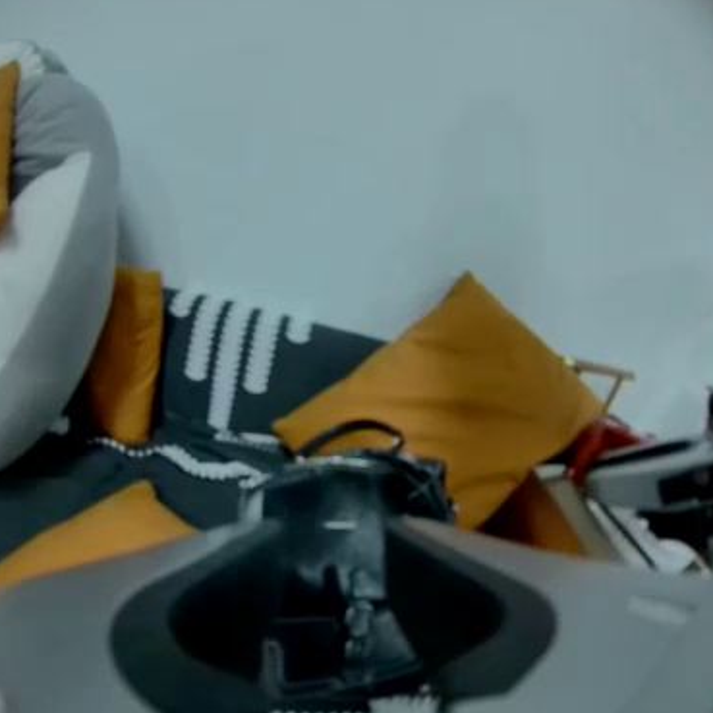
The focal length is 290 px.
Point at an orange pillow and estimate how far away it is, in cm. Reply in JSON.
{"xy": [474, 391], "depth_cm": 46.0}
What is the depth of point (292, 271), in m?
0.588
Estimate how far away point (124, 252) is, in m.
0.563
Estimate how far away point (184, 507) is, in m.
0.431
